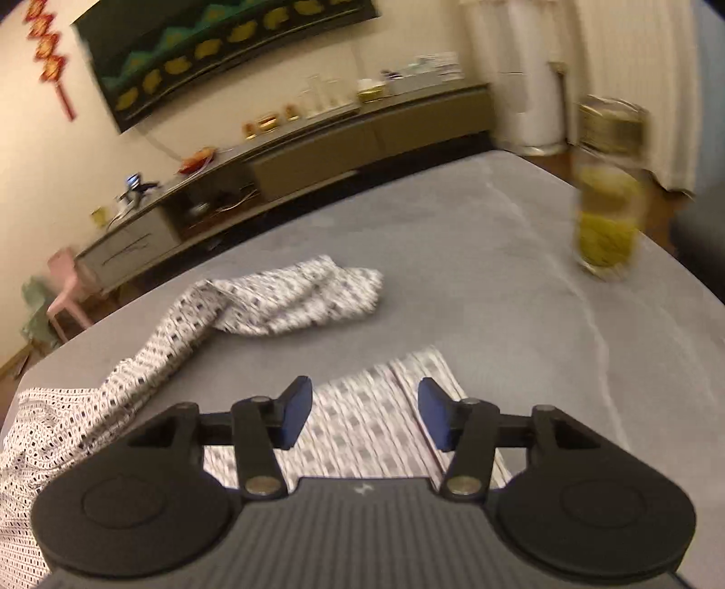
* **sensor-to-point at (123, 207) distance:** 1.37 metres
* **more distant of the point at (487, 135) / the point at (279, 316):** the point at (487, 135)
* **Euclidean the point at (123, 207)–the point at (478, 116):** 1.81 metres
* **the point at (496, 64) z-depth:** 1.14 metres
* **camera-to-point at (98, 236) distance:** 1.28 metres
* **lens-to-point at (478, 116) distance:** 1.28 metres
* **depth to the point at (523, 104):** 1.21 metres
